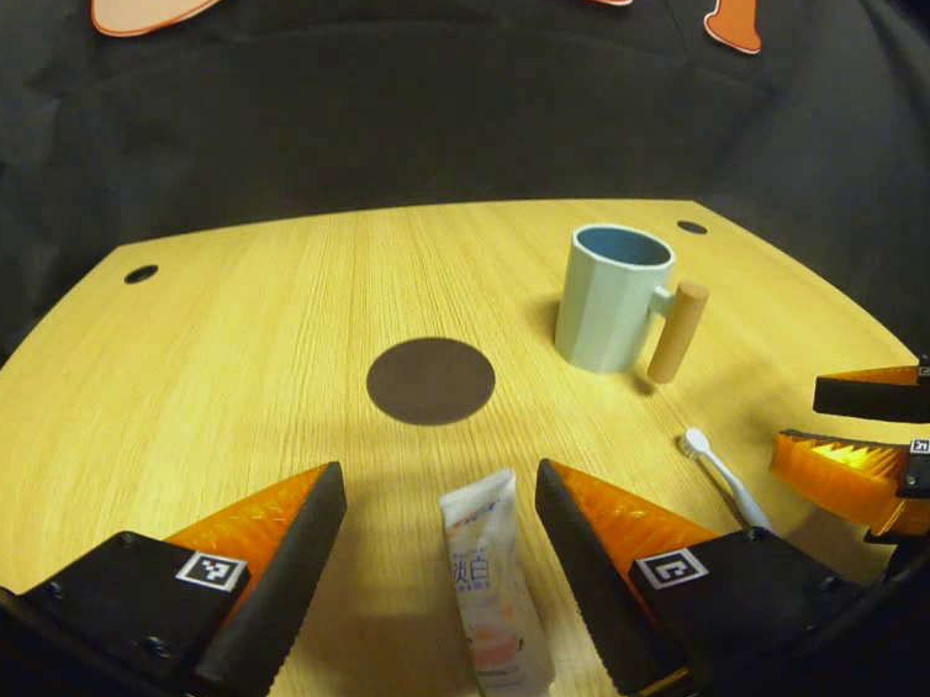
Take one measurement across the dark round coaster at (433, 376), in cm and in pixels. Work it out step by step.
True size ≈ 8.8 cm
Edges: (366, 381), (495, 381)
Apparent size = 495 - 366 = 129 px
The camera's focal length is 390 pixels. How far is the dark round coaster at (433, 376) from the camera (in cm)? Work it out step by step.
Depth = focal length × true size / apparent size = 390 × 8.8 / 129 = 26.6 cm
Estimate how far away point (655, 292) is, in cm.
22.9
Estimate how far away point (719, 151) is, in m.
0.565
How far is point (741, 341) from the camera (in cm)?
29.3
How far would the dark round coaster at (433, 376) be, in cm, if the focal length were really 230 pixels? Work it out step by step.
Depth = focal length × true size / apparent size = 230 × 8.8 / 129 = 15.7 cm
